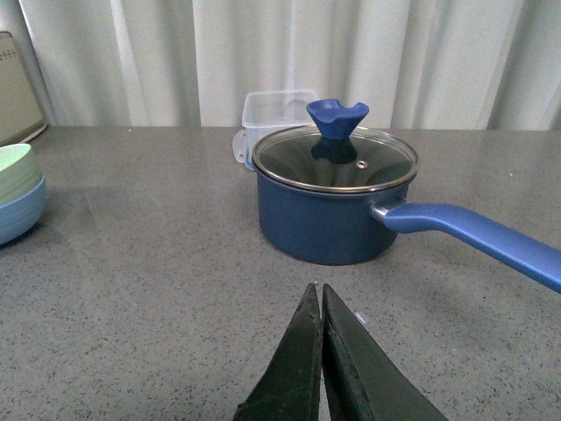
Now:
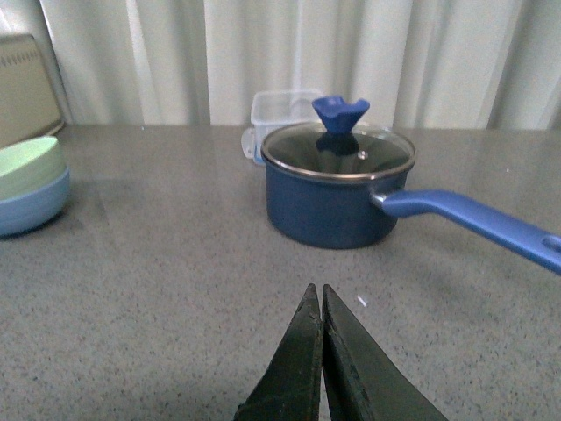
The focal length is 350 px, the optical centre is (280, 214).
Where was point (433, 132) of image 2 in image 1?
[432, 133]
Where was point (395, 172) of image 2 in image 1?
[397, 183]
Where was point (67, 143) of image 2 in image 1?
[49, 147]
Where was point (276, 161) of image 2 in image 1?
[268, 172]
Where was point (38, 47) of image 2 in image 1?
[16, 46]
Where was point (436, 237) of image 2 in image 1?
[440, 250]
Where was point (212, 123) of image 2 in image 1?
[202, 124]
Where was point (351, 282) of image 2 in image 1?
[350, 303]
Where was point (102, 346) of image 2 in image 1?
[73, 383]
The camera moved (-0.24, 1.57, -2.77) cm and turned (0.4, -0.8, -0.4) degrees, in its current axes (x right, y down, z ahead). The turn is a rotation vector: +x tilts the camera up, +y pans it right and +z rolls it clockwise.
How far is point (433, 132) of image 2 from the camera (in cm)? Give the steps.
Same point in image 1: (432, 133)
Lens distortion: small
Corrected for the turn = (432, 133) rotated by (-0.4, 0.8, 0.4) degrees = (438, 136)
Shift in x = 438 - 433 = 5 px, too small to triangulate
Estimated depth: about 70.5 cm
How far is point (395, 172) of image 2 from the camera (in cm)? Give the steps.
Same point in image 1: (397, 183)
Lens distortion: small
Corrected for the turn = (397, 183) rotated by (-0.4, 0.8, 0.4) degrees = (403, 186)
Shift in y = 186 - 172 = 14 px
Pixels from centre = 186 - 214 = -28 px
Depth = (focal length * move down - pixels from centre * move ahead) / shift = (350 * 1.57 - (-28) * (-2.77)) / 14 = (549.5 - 77.56) / 14 = 471.94 / 14 = 33.7 cm
